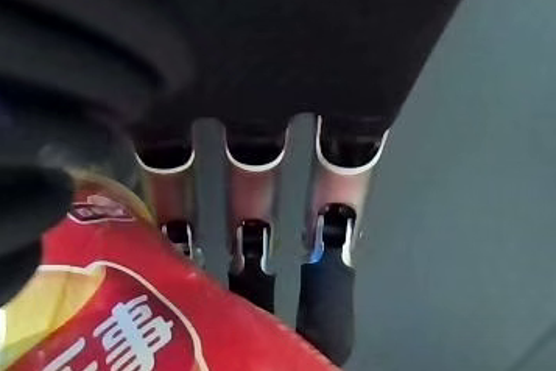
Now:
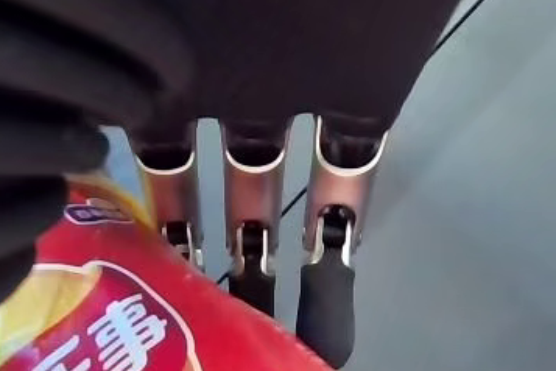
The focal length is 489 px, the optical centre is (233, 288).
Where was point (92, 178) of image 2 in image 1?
on the gripper
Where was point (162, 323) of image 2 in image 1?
moved
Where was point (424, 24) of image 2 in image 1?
on the gripper
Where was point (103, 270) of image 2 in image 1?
moved
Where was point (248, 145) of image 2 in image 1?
on the gripper
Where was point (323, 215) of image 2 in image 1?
on the gripper
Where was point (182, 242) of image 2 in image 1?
on the gripper
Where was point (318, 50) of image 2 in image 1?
on the gripper
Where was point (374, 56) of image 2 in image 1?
on the gripper
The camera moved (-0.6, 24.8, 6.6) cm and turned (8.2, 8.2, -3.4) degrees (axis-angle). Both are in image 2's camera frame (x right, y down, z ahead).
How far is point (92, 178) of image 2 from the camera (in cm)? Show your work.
Match in image 1: it moves with the camera, so can't triangulate
Estimated depth: about 11.1 cm
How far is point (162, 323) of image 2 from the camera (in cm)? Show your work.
Match in image 1: it moved, so can't triangulate
Estimated depth: about 8.4 cm
